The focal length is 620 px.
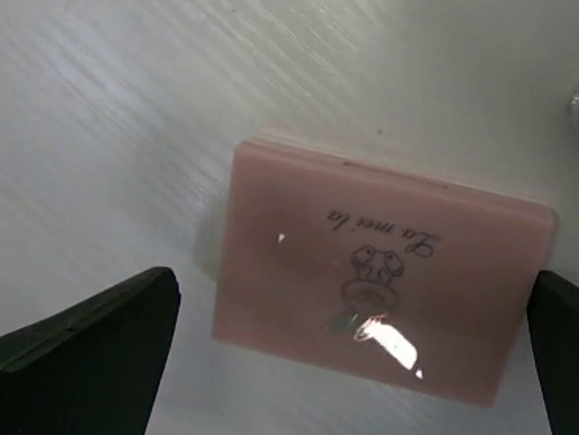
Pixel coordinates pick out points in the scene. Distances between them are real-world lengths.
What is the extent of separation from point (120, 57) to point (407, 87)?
67 millimetres

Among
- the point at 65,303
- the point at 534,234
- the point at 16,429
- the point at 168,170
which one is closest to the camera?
the point at 16,429

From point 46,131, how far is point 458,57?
4.00 inches

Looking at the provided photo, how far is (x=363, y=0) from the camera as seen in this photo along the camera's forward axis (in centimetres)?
12.9

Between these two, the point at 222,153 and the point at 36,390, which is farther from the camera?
the point at 222,153

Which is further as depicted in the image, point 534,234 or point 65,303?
point 65,303

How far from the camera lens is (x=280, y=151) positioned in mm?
140

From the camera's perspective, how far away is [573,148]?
0.419ft

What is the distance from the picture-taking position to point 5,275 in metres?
0.179

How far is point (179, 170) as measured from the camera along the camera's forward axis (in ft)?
0.507

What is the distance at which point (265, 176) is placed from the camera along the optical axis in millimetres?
142

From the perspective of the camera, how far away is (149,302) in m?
0.138

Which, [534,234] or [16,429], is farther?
[534,234]

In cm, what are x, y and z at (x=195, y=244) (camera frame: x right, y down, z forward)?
(-2.3, 0.7, 16.1)

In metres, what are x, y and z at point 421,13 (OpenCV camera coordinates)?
(0.028, -0.043, 0.127)

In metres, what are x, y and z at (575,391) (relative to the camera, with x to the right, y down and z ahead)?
(0.053, 0.033, 0.109)

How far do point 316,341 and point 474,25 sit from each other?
8.4cm

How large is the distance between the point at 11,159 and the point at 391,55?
10.0 centimetres

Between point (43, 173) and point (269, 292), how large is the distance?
65mm

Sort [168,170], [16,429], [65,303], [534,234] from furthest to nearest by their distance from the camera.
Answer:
[65,303] > [168,170] > [534,234] > [16,429]

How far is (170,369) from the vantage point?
0.177 m

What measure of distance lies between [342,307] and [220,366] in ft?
0.140

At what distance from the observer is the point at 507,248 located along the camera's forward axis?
0.445 feet
